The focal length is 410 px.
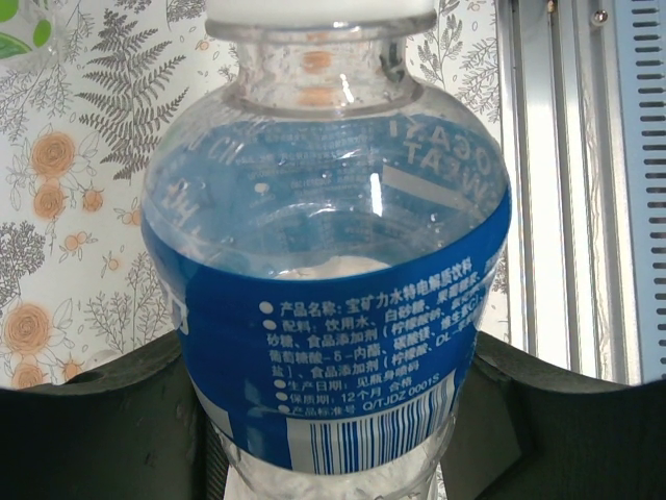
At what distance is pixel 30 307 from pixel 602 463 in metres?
0.396

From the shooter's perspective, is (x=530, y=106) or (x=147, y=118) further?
(x=147, y=118)

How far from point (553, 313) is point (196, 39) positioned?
14.26 inches

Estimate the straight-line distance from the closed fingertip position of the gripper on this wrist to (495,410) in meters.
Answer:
0.082

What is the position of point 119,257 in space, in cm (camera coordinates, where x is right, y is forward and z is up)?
(-17.1, 32.9, -0.6)

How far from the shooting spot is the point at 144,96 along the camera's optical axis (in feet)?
1.131

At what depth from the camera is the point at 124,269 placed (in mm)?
328

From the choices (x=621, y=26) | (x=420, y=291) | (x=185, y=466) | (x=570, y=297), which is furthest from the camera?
(x=621, y=26)

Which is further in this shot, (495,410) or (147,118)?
(147,118)

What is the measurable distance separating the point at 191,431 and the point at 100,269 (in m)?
0.283

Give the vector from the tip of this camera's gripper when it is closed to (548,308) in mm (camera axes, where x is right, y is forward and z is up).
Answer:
(159, 146, -23)

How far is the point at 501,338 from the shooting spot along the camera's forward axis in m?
0.296

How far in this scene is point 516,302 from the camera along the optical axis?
0.977ft

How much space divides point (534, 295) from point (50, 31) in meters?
0.441

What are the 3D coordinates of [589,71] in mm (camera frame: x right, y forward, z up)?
(203, 314, 140)

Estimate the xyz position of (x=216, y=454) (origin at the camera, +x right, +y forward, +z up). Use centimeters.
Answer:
(-3.0, 11.0, -5.5)

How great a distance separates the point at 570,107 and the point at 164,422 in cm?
35.0

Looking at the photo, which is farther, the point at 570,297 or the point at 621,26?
the point at 621,26

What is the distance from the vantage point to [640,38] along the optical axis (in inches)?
12.38

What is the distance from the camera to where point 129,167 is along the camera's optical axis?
0.339 m

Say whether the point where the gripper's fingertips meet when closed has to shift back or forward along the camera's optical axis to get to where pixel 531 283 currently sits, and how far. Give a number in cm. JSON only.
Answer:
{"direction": "forward", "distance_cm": 14.9}

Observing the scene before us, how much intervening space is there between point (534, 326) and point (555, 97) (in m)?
0.177

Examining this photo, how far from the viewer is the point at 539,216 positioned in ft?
0.997

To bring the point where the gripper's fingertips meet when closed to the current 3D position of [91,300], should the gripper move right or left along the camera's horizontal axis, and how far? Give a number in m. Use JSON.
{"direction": "left", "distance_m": 0.194}

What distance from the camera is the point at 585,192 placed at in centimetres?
30.3

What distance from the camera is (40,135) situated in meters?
0.349

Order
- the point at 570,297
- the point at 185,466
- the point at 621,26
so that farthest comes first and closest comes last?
the point at 621,26, the point at 570,297, the point at 185,466
